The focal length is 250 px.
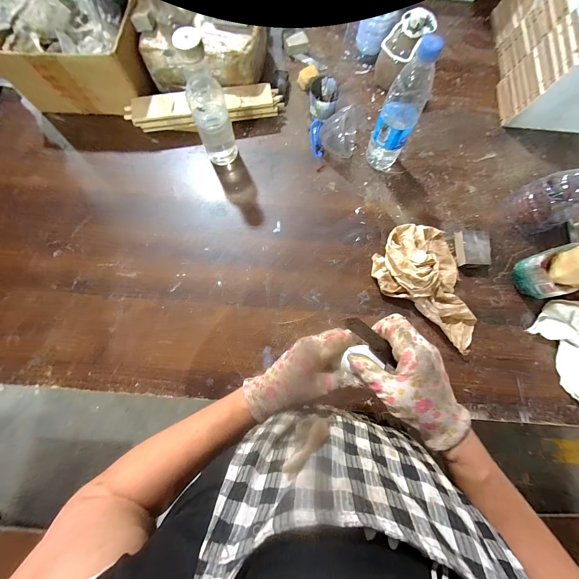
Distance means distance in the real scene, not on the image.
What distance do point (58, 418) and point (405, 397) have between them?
4.901ft

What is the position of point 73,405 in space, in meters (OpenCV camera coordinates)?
(-0.962, 0.513, 1.105)

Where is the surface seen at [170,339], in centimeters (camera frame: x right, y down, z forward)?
(-21.7, 9.1, 45.4)

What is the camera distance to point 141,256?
19.26 inches

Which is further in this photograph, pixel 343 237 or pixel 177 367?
pixel 343 237

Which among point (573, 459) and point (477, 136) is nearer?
point (477, 136)

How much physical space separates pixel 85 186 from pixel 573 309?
97.3 cm

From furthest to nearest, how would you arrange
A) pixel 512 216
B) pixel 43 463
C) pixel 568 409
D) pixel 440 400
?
pixel 43 463 > pixel 512 216 > pixel 568 409 > pixel 440 400

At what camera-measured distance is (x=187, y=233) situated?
1.638 ft

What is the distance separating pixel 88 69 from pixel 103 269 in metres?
0.35

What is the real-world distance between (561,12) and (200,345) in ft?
3.08

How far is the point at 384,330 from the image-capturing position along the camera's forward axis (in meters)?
0.27

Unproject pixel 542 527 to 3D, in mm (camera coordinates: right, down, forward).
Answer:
(244, 229, 239)

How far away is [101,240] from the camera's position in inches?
19.19

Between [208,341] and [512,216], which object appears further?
[512,216]

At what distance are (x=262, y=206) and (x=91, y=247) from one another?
1.128 ft

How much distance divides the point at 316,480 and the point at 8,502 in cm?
167.9

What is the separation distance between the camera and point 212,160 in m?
0.53

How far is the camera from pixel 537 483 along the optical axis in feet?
3.90

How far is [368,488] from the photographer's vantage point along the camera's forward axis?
0.17 metres

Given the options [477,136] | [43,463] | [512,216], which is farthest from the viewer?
[43,463]

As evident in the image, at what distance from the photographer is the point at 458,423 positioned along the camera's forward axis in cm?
23.5

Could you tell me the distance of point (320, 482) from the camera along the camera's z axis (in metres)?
0.17
